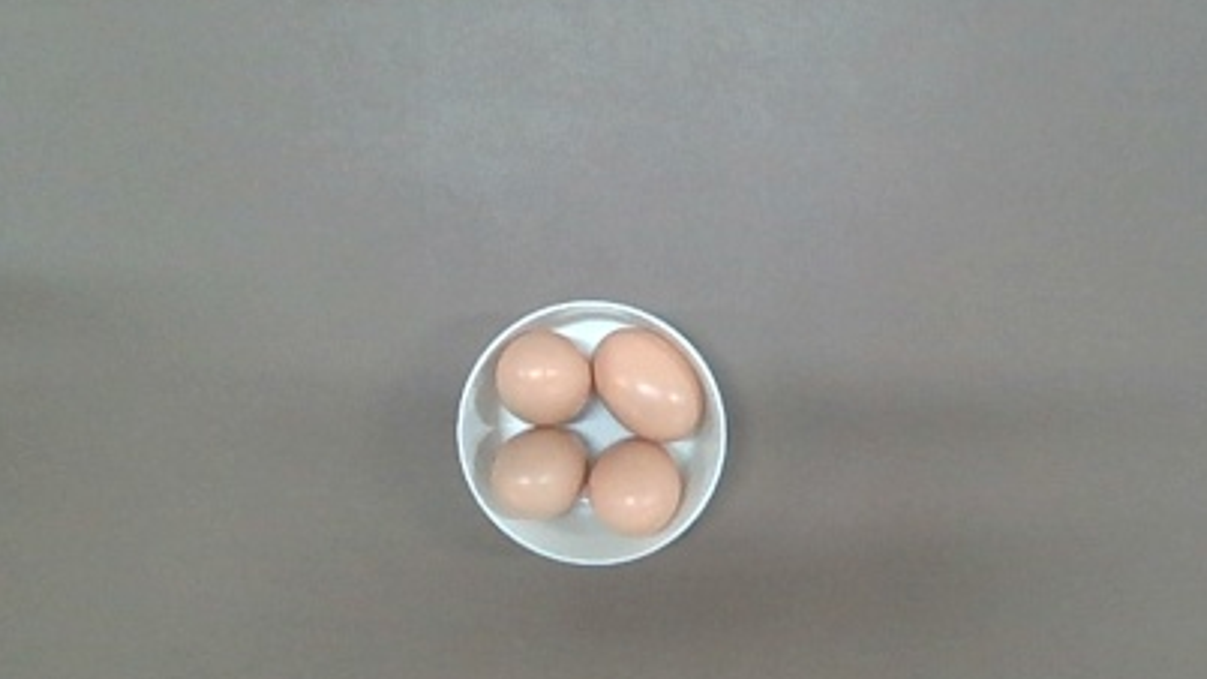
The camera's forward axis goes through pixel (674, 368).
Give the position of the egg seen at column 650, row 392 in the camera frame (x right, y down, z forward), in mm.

(-11, 10, 513)

